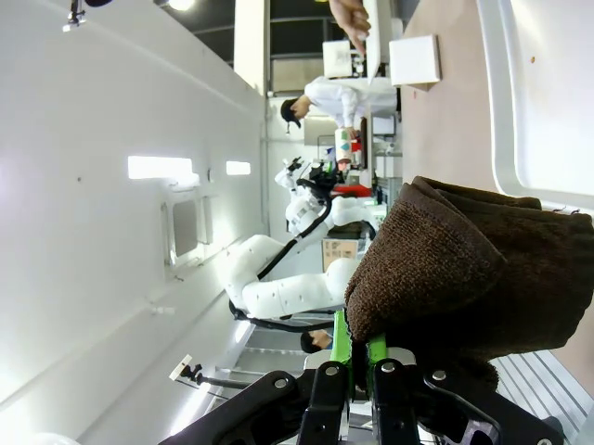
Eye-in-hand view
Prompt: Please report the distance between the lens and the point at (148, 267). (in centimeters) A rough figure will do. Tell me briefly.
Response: Approximately 260 centimetres.

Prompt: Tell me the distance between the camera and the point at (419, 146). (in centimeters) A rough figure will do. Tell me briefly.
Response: Looks like 83 centimetres.

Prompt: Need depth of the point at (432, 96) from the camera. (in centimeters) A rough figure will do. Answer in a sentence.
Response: It's 67 centimetres away.

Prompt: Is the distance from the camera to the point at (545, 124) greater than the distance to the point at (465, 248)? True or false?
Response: true

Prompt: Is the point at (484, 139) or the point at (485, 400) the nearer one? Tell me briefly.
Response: Should be the point at (485, 400).

